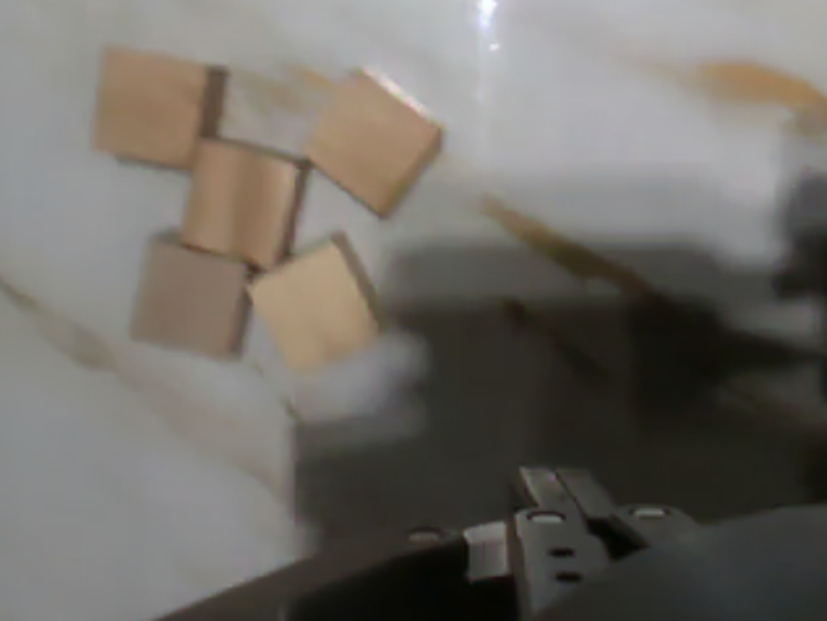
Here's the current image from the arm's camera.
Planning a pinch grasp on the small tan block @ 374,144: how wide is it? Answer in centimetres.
3.1 cm
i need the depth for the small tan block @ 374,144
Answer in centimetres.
32.6 cm
